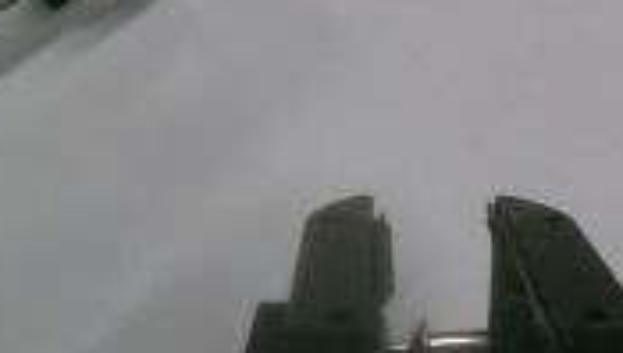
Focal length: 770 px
So how far away from us is the spot at (596,16) in this picture? Tell me briefly.
=> About 186 millimeters.
Depth to the spot at (617,130), please. Tell me briefly.
=> Maybe 162 millimeters.
Please report the distance between the lens and the spot at (55,272). Tell me briefly.
=> Estimated at 123 millimeters.
Out of the spot at (30,322) and the spot at (307,190), which is closer in? Answer in a sentence.
=> The closer one is the spot at (30,322).
The spot at (129,176) is how far from the camera? Tell me briefly.
=> About 137 millimeters from the camera.
